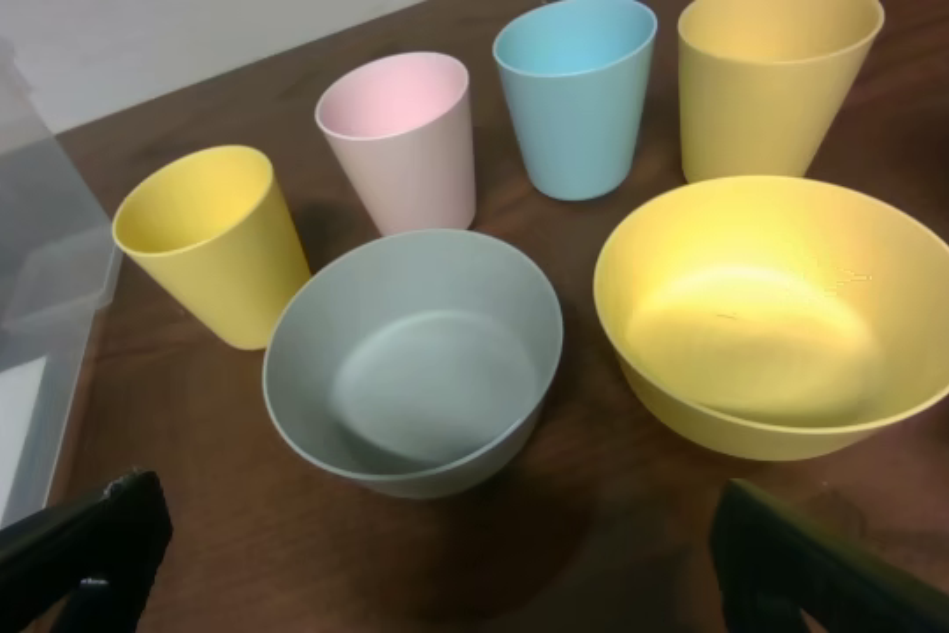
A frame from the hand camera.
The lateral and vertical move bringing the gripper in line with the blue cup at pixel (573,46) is 7.4 centimeters to the right and 7.5 centimeters up.
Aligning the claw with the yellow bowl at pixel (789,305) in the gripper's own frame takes 15.3 centimeters to the right and 2.6 centimeters down.
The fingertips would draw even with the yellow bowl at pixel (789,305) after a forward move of 15.2 centimeters.
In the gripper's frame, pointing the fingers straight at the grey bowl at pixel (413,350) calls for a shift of 0.9 centimeters to the left and 5.9 centimeters down.
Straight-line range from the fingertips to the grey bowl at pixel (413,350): 18.1 centimeters.
